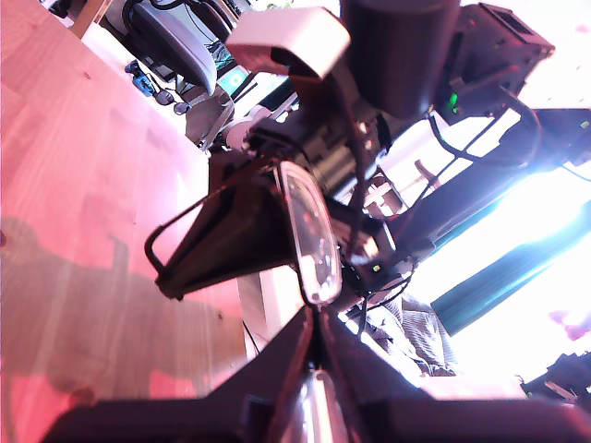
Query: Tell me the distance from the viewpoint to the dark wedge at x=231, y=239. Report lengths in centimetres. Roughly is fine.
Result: Roughly 22 centimetres.
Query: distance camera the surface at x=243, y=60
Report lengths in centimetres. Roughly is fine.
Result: Roughly 23 centimetres.
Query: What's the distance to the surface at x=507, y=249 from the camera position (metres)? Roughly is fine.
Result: Roughly 3.10 metres.
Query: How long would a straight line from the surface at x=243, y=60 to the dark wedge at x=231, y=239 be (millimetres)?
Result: Roughly 100 millimetres.
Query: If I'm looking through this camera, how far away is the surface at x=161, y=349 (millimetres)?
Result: Roughly 293 millimetres.
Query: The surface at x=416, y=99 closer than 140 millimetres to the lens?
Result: No.
